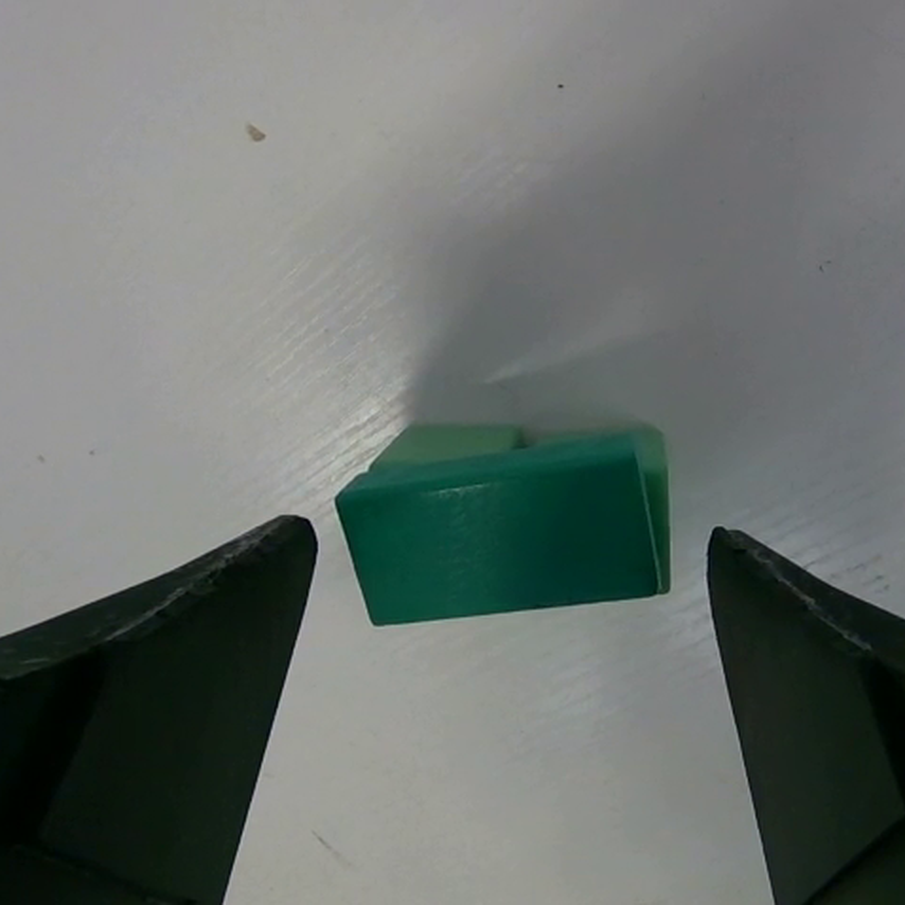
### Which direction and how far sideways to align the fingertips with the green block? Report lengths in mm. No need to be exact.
1 millimeter to the left, approximately.

